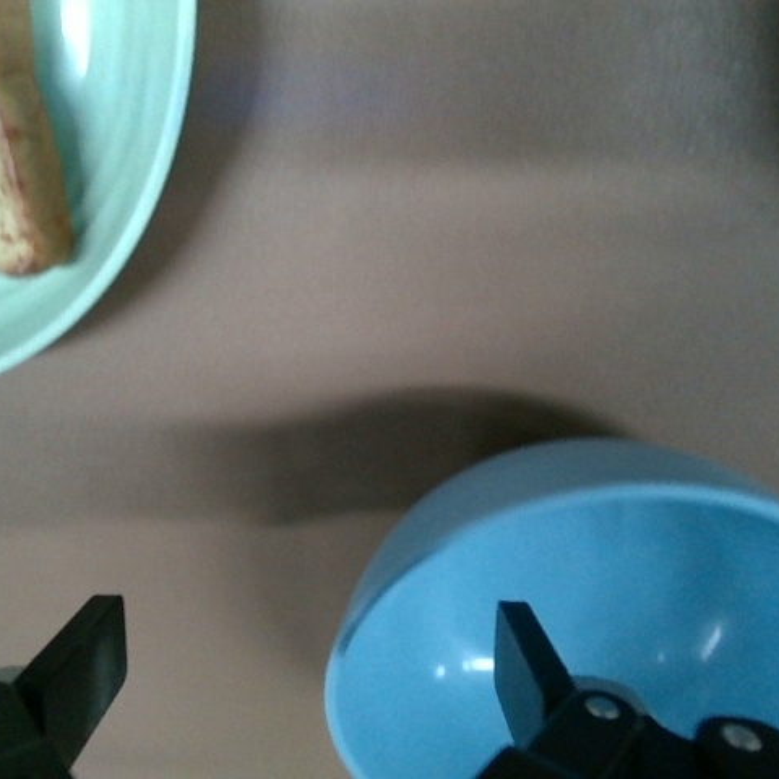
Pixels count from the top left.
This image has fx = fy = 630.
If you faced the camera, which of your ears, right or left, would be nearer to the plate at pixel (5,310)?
Right

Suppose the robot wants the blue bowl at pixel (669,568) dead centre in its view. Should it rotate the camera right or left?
Right

